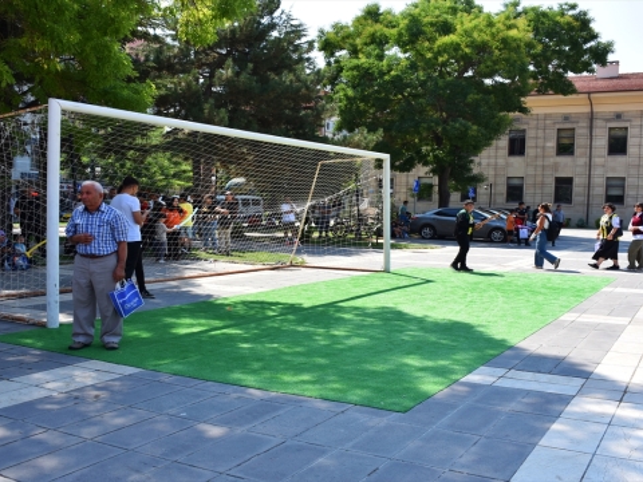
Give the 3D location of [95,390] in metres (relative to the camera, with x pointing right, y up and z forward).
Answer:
(-1.88, -1.24, 5.42)

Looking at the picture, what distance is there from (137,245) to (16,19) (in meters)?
5.08

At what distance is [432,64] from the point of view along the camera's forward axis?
29.1 metres

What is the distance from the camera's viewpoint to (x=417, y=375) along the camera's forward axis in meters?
6.03

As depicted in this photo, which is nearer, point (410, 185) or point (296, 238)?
point (296, 238)

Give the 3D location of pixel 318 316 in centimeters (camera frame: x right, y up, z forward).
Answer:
(-5, -104, 908)

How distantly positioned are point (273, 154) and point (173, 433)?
1175 cm

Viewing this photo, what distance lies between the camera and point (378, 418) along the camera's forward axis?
481 cm

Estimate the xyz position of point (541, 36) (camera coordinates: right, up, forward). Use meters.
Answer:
(10.91, 10.12, 32.99)

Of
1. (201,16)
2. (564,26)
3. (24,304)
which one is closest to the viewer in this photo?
(24,304)

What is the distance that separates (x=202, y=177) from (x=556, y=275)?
835cm

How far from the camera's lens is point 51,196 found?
780 centimetres

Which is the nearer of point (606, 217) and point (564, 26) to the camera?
point (606, 217)

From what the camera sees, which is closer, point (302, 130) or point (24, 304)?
point (24, 304)

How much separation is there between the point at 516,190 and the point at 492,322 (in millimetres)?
40876

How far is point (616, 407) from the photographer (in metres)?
5.18

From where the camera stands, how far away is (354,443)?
4.30m

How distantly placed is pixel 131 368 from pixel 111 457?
7.17ft

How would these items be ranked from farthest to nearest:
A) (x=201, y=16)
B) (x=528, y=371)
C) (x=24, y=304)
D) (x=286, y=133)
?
(x=286, y=133) → (x=201, y=16) → (x=24, y=304) → (x=528, y=371)

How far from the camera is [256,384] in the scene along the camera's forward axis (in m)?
5.62

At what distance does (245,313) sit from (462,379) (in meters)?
4.01

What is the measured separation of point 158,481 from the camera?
368 centimetres

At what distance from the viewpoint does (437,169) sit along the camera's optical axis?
3189cm
